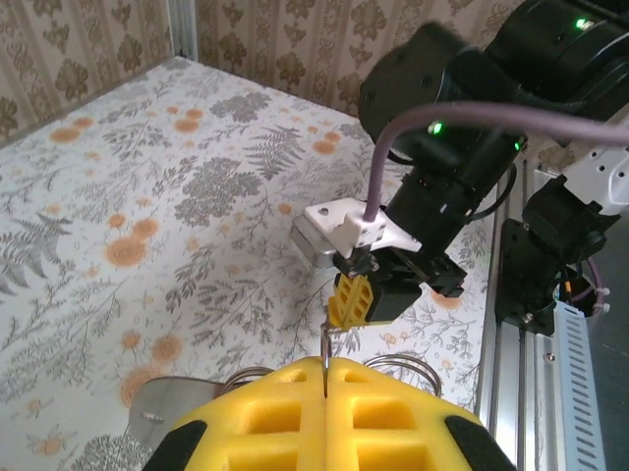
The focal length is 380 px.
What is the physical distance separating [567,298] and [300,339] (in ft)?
1.248

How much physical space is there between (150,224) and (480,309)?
0.437 m

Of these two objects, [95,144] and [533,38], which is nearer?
[533,38]

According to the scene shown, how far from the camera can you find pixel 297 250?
50.4 centimetres

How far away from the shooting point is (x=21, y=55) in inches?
22.13

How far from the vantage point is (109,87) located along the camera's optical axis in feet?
2.367

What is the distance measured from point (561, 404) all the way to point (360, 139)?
0.504 metres

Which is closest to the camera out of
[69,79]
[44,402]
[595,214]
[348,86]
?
[44,402]

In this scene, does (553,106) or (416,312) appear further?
(416,312)

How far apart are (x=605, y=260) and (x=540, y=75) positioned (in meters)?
0.500

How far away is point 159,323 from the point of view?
0.405m

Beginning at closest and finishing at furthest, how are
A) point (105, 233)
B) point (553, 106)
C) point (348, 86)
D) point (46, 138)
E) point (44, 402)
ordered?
1. point (553, 106)
2. point (44, 402)
3. point (105, 233)
4. point (46, 138)
5. point (348, 86)

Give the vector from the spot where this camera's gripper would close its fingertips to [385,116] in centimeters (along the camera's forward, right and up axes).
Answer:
(12.6, 3.7, 10.3)

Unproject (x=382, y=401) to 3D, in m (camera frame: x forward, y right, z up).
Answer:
(0.072, 0.012, -0.031)

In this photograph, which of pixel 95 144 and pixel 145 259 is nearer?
pixel 145 259

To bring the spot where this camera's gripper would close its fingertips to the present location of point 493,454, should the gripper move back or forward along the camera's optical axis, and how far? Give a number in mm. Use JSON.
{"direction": "back", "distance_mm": 39}

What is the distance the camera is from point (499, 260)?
0.548 meters

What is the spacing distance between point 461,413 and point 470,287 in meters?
0.479

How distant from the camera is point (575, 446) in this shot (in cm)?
38.5

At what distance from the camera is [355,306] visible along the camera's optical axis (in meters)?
0.315

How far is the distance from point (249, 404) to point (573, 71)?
0.242m

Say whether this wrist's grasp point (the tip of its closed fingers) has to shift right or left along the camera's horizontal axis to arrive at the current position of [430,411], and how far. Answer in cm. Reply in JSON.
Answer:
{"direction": "right", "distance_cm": 1.8}

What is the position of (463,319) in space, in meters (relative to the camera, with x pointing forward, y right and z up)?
(0.470, 0.179, -0.103)

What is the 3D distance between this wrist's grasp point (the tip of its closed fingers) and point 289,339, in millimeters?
334

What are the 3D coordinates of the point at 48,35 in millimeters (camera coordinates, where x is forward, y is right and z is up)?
(589, -418, 312)

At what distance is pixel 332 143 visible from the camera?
26.96 inches

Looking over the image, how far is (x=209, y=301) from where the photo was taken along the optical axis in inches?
17.01
